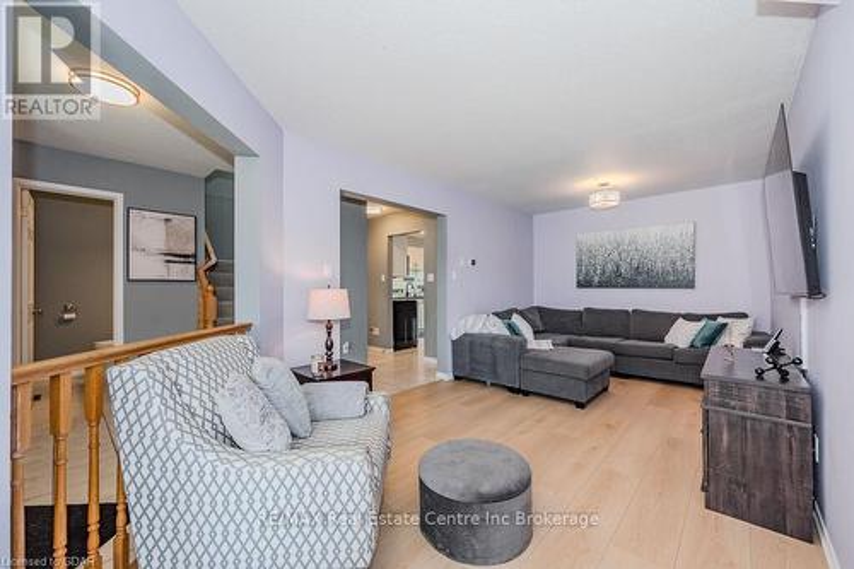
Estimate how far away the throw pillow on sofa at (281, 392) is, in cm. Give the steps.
Edges: (256, 357), (311, 433)
True size ≈ 43.7 cm
Size in pixels = sqrt((311 - 256)^2 + (433 - 357)^2) = 94 px
Focal length ≈ 370 px
Distance from the camera = focal length * true size / size in pixels = 370 * 43.7 / 94 = 172.0 cm
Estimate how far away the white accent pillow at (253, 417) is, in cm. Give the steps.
Edges: (229, 375), (286, 450)
True size ≈ 36.8 cm
Size in pixels = sqrt((286 - 229)^2 + (450 - 375)^2) = 94 px
Distance from the camera = focal length * true size / size in pixels = 370 * 36.8 / 94 = 144.9 cm
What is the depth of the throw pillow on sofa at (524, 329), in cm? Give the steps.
Edges: (513, 313), (534, 340)
True size ≈ 41.7 cm
Size in pixels = sqrt((534 - 513)^2 + (340 - 313)^2) = 34 px
Distance from the camera = focal length * true size / size in pixels = 370 * 41.7 / 34 = 453.8 cm
